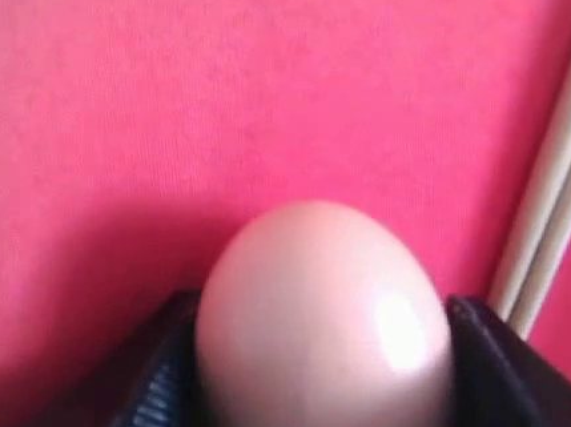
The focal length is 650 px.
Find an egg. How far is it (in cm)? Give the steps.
Location: (324, 355)
Edges: (197, 358), (451, 358)
Apparent span = 451 − 197 = 254 px
True span ≈ 3.7 cm
Depth = focal length × true span / apparent span = 650 × 3.7 / 254 = 9.5 cm
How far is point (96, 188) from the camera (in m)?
0.112
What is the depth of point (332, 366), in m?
0.088
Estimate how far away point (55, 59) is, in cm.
10.5
